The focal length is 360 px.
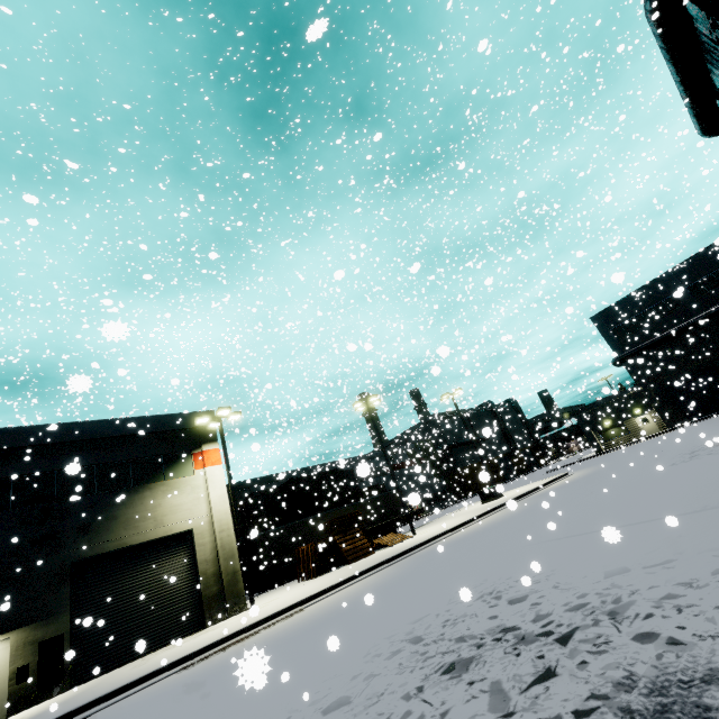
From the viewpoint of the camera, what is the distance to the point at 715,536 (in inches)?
230

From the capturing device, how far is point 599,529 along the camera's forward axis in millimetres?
9000

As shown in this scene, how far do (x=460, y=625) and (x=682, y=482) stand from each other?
30.8 ft

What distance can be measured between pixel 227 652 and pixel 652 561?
38.4 ft

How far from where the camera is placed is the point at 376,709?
4.40 metres

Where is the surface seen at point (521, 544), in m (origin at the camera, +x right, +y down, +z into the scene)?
(4.82, 5.49, 10.67)

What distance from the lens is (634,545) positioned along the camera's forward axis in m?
6.87

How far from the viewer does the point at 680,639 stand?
11.8 ft

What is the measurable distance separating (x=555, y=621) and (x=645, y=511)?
6.11 m

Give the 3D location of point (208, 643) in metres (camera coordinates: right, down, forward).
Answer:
(-5.00, 9.39, 11.91)

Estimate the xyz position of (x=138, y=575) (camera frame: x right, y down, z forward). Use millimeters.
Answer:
(-10372, 10161, 16891)

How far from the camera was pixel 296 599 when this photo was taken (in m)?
14.8

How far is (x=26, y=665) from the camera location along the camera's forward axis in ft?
44.2

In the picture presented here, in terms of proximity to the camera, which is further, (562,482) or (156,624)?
(562,482)

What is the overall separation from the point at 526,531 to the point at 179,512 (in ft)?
54.6

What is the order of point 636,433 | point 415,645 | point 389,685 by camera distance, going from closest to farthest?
1. point 389,685
2. point 415,645
3. point 636,433

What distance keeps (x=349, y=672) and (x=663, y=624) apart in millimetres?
4554

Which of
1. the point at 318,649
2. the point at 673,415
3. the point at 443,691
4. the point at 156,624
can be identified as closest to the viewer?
the point at 443,691

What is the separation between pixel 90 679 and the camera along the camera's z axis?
1445cm

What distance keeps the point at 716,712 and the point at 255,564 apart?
30506 millimetres

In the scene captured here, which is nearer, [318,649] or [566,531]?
[318,649]

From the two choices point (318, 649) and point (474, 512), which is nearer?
point (318, 649)

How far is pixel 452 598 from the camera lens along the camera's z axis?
7852 mm
